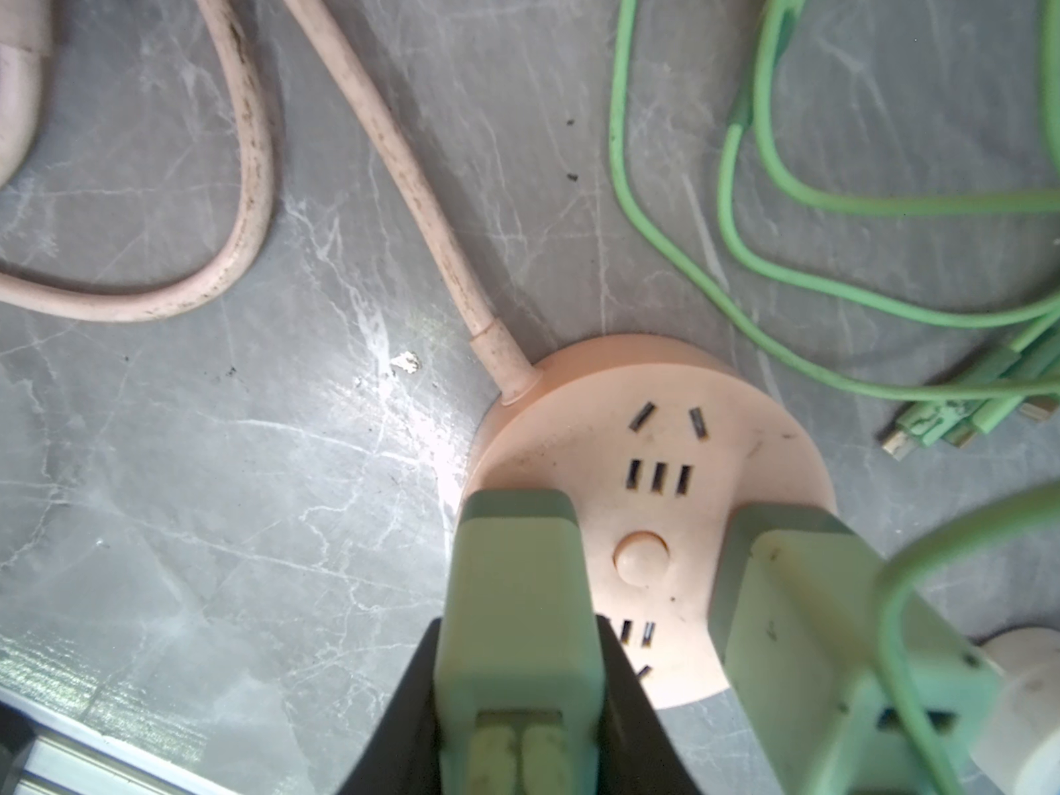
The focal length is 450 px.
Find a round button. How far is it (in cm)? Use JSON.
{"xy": [644, 550], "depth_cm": 10.9}
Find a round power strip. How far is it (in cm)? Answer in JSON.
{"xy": [639, 428], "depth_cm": 10.6}
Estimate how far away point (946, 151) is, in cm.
11.5
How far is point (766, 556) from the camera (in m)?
0.097
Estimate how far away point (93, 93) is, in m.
0.114
